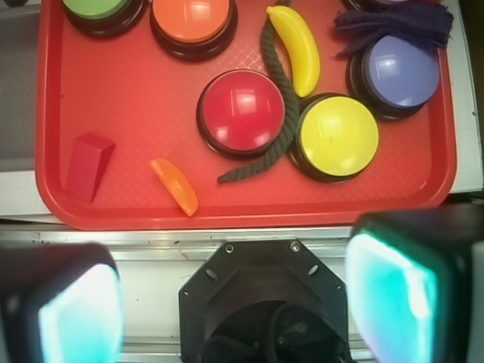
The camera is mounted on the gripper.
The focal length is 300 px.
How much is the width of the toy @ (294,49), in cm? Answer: 2.8 centimeters
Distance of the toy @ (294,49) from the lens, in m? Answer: 0.282 meters
